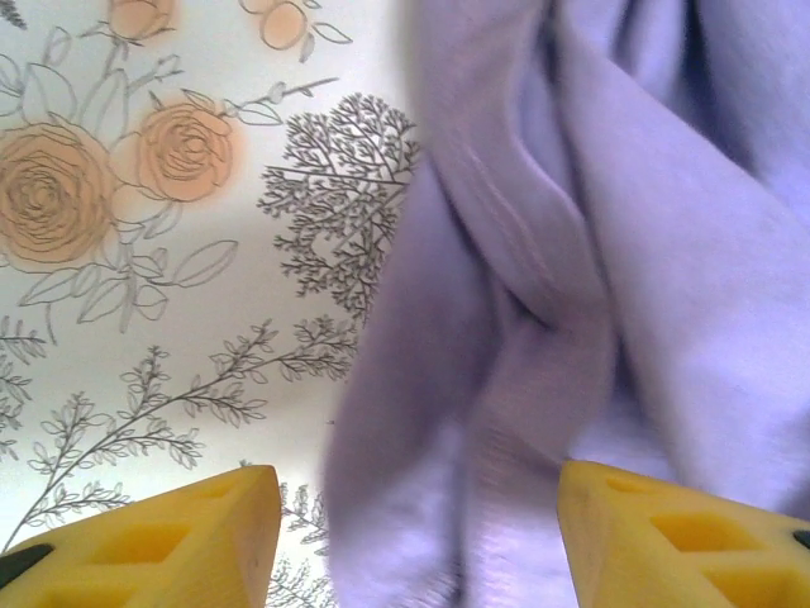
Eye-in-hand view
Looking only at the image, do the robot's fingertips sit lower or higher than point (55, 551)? Higher.
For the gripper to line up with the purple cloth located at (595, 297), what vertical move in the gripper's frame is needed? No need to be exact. 2 cm up.
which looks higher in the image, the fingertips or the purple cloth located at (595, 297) The purple cloth located at (595, 297).
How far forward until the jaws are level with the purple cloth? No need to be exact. About 4 cm.
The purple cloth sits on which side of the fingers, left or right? Right.
